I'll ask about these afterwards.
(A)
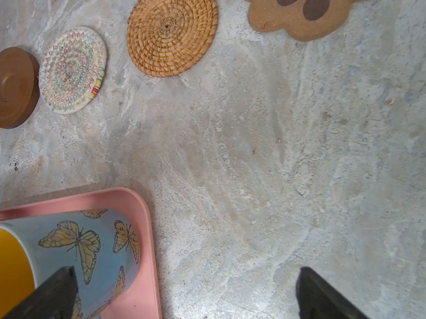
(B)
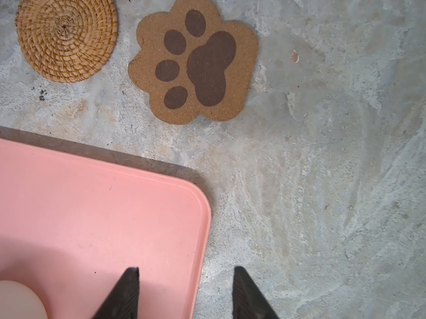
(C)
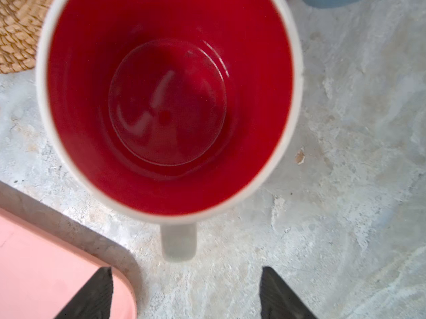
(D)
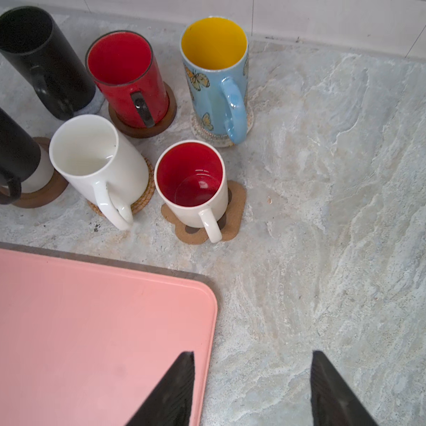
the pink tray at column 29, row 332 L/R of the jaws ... Left
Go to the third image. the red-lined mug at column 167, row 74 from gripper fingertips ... 10.7 centimetres
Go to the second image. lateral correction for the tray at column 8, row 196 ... Left by 18.4 centimetres
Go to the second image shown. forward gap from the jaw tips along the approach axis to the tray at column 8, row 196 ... 14.1 centimetres
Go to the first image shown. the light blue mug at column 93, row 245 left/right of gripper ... Left
